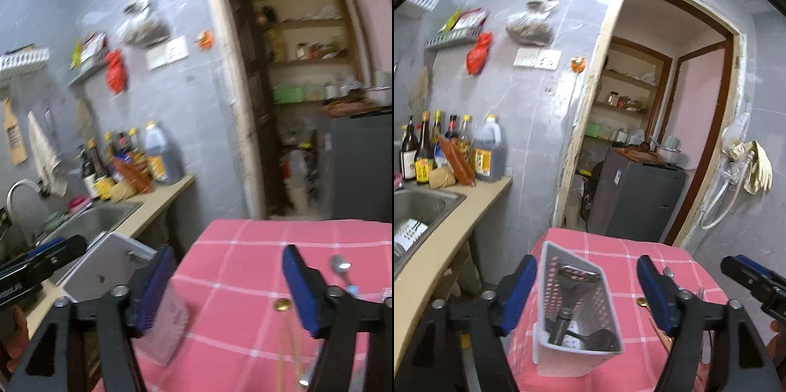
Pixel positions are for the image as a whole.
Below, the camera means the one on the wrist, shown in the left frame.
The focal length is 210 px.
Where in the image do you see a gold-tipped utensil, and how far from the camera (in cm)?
[283,305], 27.9 cm

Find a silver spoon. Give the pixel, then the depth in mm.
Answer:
(340, 266), 277 mm

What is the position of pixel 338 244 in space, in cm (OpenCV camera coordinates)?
(25.6, 9.0, 31.9)

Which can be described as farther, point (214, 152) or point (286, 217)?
point (286, 217)

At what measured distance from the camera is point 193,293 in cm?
35.8

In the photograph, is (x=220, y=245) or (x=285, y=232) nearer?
(x=285, y=232)

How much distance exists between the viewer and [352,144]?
0.817 metres

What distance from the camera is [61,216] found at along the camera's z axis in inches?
31.28

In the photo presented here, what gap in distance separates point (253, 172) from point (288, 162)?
89.8 centimetres

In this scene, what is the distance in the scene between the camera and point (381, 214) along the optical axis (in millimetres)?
889

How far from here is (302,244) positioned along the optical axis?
0.356m

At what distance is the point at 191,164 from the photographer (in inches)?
34.06

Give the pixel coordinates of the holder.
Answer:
(109, 266)

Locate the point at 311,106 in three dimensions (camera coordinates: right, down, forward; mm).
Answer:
(1006, -797, 1571)

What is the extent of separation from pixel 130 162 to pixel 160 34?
54.9 centimetres

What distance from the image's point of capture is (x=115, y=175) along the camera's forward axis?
0.866 meters

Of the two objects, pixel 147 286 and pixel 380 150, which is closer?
pixel 147 286

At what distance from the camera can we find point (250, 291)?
0.325 meters

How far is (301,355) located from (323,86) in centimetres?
195.5

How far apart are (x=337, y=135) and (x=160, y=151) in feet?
2.683
